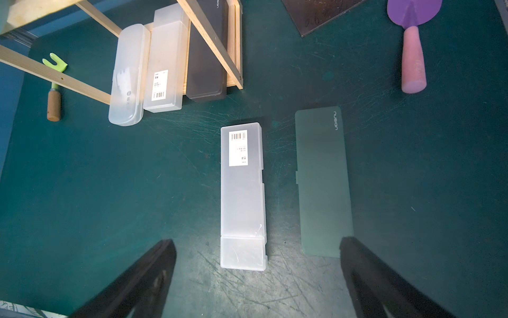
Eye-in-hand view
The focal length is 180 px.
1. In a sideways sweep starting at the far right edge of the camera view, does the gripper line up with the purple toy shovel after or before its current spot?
Before.
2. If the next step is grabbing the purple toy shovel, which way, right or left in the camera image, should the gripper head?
Right.
